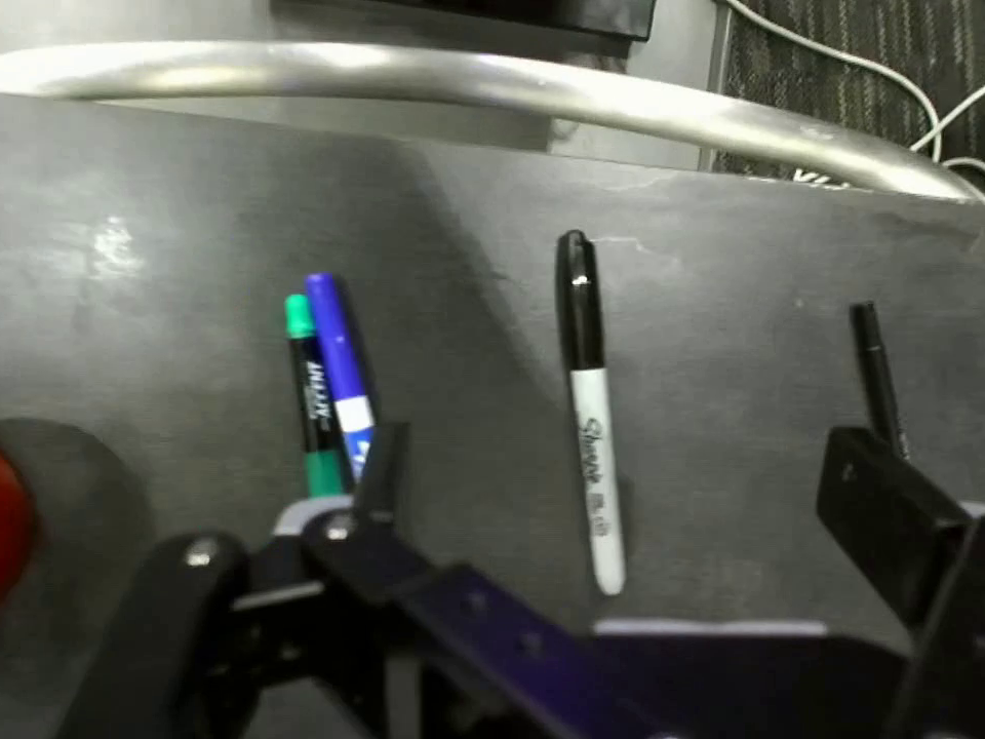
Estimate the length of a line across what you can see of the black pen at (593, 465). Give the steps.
Real size ~ 13.5 cm
Edge pixels: (572, 231), (605, 594)
Apparent size = sqrt((605 - 572)**2 + (594 - 231)**2) = 364 px
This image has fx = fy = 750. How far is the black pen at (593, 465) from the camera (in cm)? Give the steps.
Distance from the camera = focal length * real size / apparent size = 750 * 13.5 / 364 = 27.8 cm
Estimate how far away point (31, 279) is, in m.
0.28
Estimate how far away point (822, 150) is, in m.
0.36
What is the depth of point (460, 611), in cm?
8.8
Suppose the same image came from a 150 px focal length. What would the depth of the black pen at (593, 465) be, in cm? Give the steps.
Distance from the camera = focal length * real size / apparent size = 150 * 13.5 / 364 = 5.6 cm
